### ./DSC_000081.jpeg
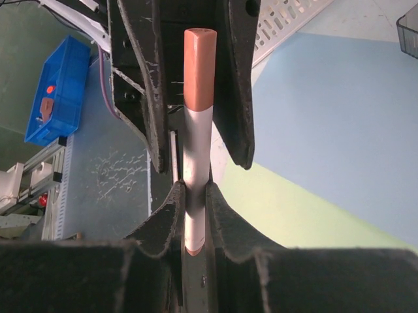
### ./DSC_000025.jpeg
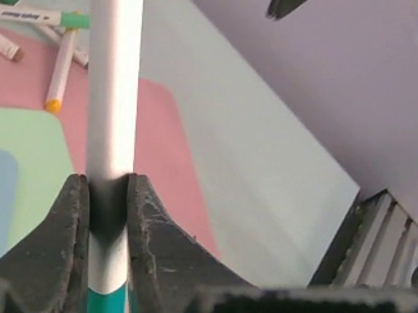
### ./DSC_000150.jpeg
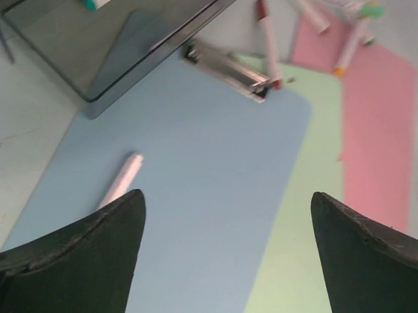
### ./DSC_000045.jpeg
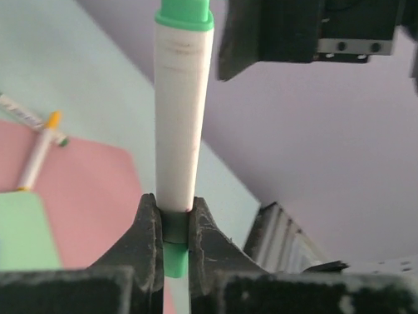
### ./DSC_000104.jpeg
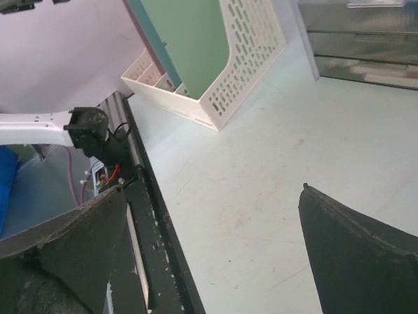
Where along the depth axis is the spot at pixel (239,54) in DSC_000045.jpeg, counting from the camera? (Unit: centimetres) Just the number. 20.1
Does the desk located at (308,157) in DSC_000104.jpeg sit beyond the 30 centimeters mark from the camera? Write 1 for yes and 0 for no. 1
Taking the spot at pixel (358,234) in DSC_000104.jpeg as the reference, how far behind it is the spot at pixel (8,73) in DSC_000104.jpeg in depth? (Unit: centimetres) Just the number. 73.3
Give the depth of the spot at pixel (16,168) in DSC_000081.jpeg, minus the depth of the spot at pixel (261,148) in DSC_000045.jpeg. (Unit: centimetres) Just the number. 25.0
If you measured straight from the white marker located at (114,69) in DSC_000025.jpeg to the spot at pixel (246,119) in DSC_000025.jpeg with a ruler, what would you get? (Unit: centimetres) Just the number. 52.5
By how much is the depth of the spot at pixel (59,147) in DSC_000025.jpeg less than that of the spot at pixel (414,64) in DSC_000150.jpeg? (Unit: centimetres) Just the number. 6.5
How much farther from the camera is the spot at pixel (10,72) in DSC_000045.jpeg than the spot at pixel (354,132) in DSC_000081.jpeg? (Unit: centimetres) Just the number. 8.9
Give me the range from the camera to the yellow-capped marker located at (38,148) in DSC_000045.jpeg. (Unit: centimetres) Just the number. 38.4
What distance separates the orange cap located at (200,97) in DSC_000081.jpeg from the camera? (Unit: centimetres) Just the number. 11.5
